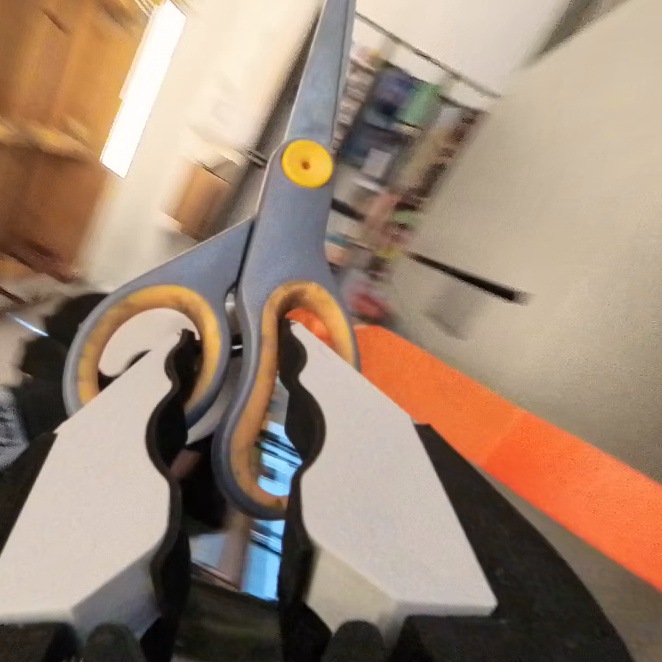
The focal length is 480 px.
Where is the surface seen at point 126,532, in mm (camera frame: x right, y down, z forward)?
(-32, 31, 66)

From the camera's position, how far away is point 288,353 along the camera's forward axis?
127 mm

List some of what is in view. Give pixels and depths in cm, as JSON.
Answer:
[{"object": "orange tape strip", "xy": [537, 468], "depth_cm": 16.9}]

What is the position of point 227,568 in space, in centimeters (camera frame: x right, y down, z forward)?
(-11.0, 24.5, 46.1)

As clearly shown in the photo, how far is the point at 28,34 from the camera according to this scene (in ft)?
10.895

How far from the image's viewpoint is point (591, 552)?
38.3 centimetres

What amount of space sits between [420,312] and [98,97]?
4.480 meters

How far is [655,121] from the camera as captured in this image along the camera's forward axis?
75.5cm

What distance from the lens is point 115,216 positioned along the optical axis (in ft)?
15.210

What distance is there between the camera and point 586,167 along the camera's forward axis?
2.830 ft

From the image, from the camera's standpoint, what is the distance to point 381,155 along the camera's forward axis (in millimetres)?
4197

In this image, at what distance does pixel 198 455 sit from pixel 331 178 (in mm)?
194

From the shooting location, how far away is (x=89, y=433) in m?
0.084
